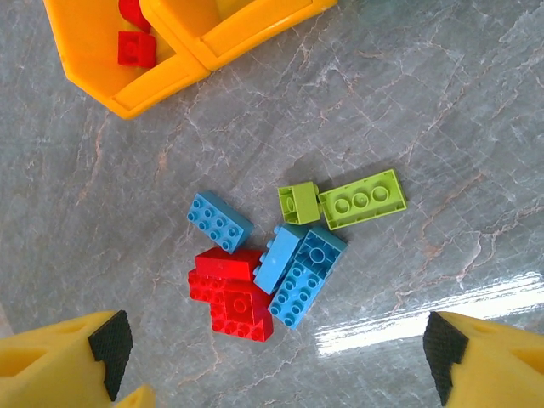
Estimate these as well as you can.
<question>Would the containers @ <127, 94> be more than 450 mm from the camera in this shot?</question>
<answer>no</answer>
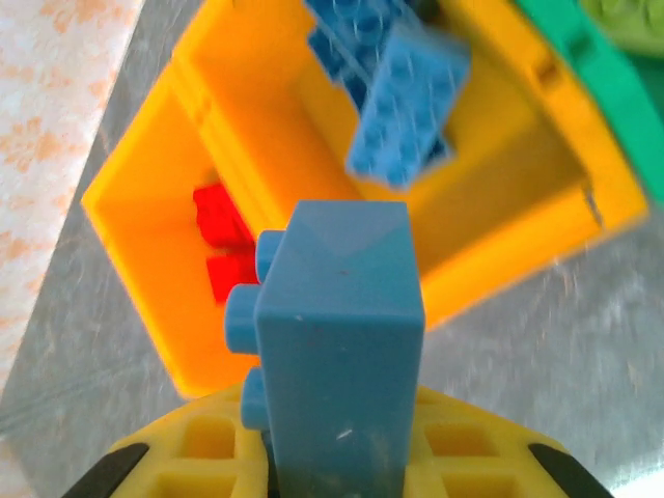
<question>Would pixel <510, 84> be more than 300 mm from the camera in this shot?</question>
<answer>no</answer>
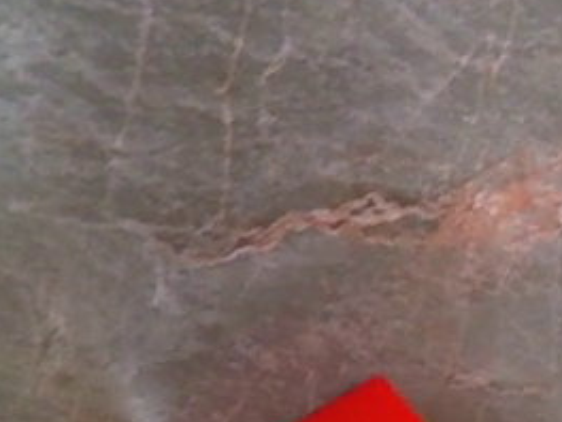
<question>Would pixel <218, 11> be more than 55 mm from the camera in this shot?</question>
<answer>yes</answer>
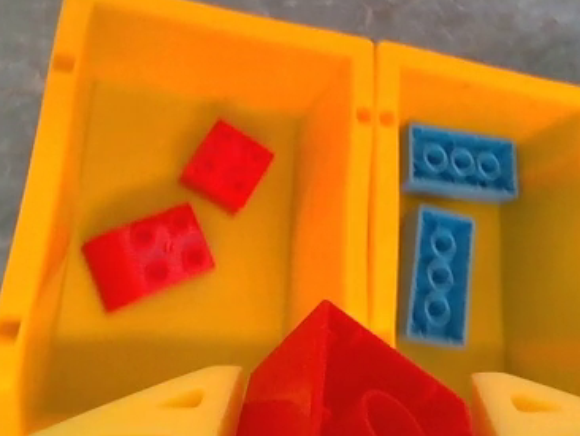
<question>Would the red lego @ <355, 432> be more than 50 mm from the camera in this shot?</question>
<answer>yes</answer>
